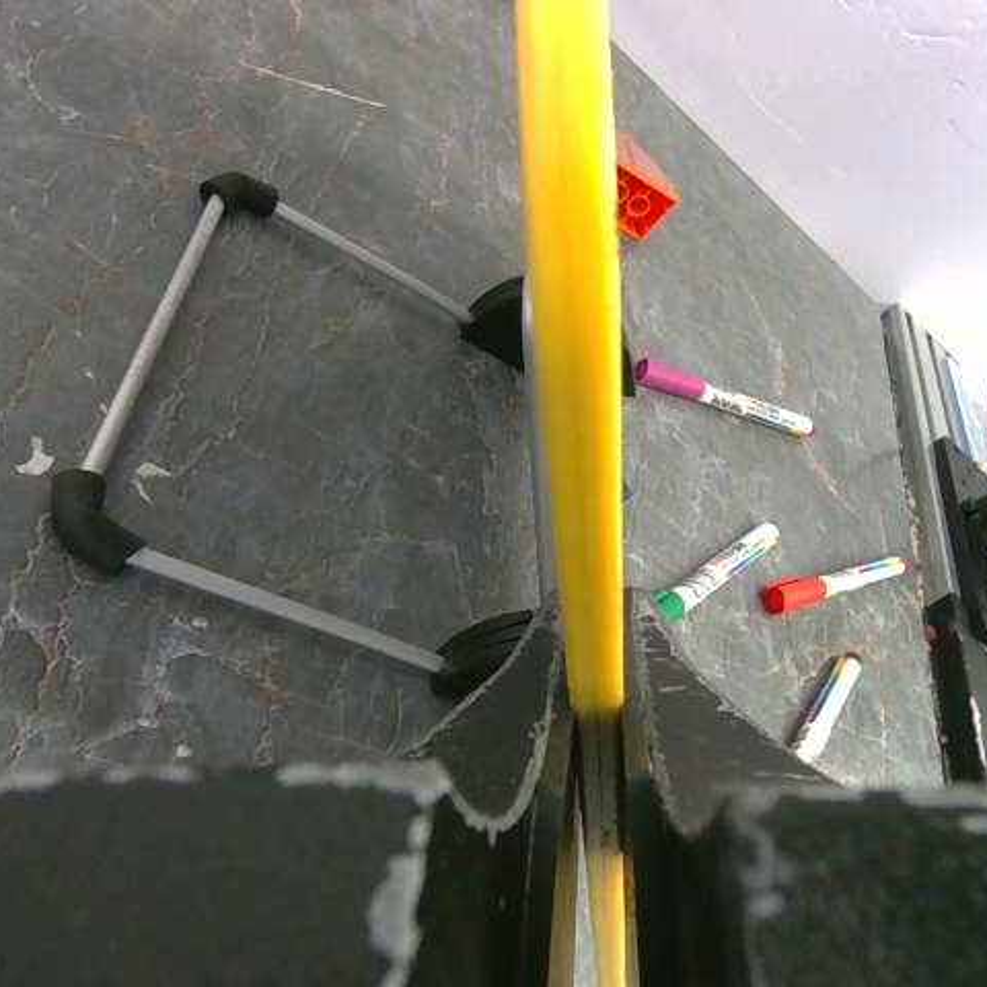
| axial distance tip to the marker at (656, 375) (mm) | 223 |
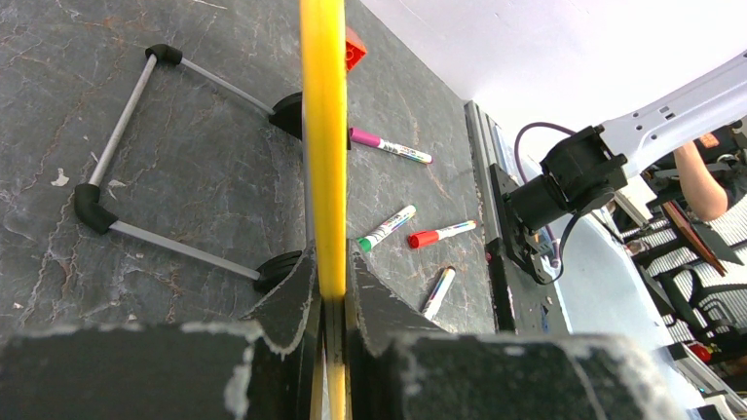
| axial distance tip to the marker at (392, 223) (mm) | 133 |
